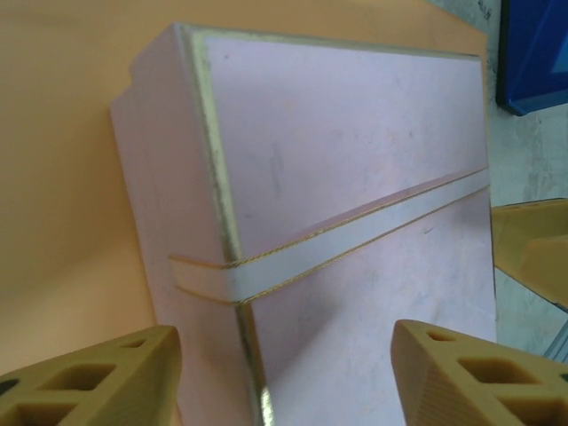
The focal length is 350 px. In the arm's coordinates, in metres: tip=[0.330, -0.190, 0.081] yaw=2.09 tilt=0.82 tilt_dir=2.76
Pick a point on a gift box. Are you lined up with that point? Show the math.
Gift box: at (306, 175)
Spot straight below the gripper: (283, 337)
Offset right in the image ≈ 0.001 m
Offset up in the image ≈ 0.043 m
Image right, in the arm's axes = (cos(yaw), sin(yaw)) = (cos(2.09), sin(2.09)) = (-0.496, 0.868)
Image up, in the arm's axes = (-sin(yaw), cos(yaw)) = (-0.868, -0.496)
Move = offset right * image right + offset up * image up = 0.001 * (-0.496, 0.868) + 0.043 * (-0.868, -0.496) = (-0.038, -0.020) m
New position = tip + move = (0.330, -0.190) + (-0.038, -0.020) = (0.292, -0.210) m
Distance to move = sqrt((-0.038)^2 + (-0.020)^2) = 0.043 m
Lined up (within 0.02 m)? 0.043 >= 0.02, so no
